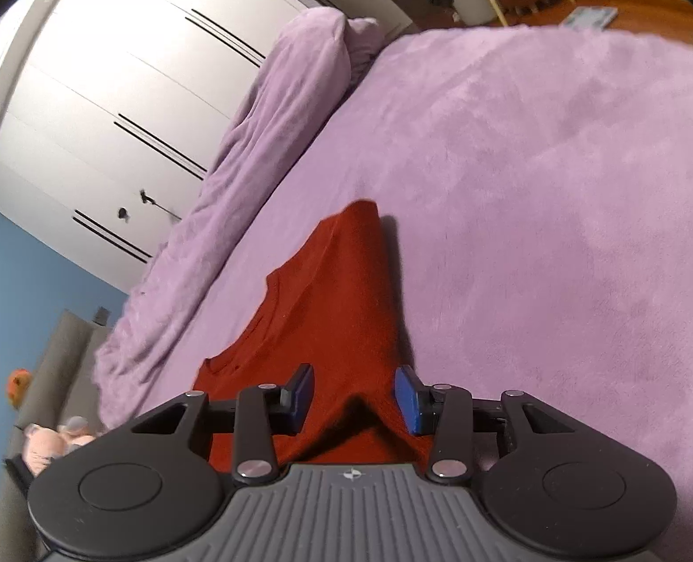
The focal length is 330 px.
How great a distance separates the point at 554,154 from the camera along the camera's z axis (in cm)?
16.6

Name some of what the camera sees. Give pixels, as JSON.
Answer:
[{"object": "sweater", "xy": [339, 313]}]

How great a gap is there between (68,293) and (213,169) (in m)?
1.935

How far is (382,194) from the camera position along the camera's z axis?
0.986ft

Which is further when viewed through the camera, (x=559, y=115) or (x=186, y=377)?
(x=186, y=377)

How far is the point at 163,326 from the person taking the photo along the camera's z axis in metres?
0.754

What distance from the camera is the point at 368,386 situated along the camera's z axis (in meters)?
0.154

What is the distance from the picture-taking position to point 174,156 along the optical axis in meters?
1.811

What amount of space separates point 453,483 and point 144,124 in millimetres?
2295

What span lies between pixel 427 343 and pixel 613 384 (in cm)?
10.8

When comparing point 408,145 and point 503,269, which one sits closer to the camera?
point 503,269

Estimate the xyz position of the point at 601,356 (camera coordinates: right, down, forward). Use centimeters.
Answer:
(10.0, 2.9, 9.9)

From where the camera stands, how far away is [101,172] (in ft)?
5.586

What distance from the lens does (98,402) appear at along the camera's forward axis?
1201mm

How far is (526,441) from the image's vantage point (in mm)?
59

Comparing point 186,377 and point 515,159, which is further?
point 186,377

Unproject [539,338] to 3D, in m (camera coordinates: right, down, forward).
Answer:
(0.086, 0.025, 0.128)

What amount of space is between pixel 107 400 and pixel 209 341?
85.0 cm
